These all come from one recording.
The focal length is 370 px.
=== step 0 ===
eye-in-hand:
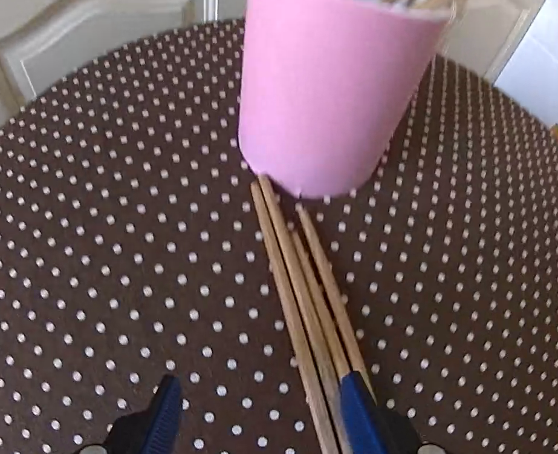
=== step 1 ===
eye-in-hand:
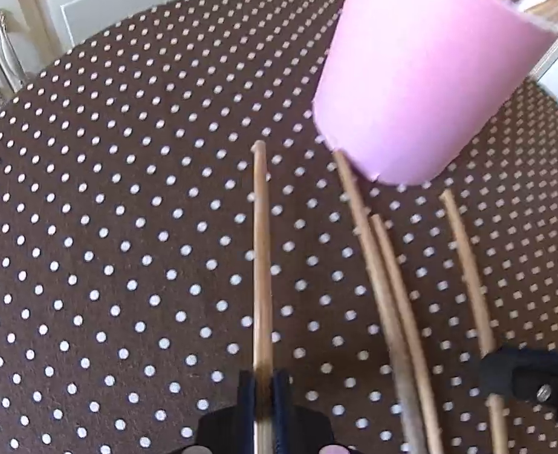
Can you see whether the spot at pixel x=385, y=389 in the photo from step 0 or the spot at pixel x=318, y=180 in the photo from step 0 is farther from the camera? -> the spot at pixel x=318, y=180 in the photo from step 0
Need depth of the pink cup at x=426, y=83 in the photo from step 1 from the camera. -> about 120mm
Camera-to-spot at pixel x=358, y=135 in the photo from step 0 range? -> about 154mm
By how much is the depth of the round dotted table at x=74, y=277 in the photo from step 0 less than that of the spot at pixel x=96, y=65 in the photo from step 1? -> 33mm
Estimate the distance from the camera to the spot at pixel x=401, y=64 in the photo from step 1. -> about 119mm
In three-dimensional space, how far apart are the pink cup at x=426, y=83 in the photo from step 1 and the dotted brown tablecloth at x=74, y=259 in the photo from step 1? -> about 150mm
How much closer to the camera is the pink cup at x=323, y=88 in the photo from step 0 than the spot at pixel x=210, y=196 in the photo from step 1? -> 23mm
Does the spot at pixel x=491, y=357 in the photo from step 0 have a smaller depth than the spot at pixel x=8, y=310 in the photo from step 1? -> no
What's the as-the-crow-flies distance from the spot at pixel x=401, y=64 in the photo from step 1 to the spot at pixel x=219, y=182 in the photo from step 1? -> about 89mm
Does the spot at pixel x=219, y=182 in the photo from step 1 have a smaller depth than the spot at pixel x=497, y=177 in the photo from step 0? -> yes
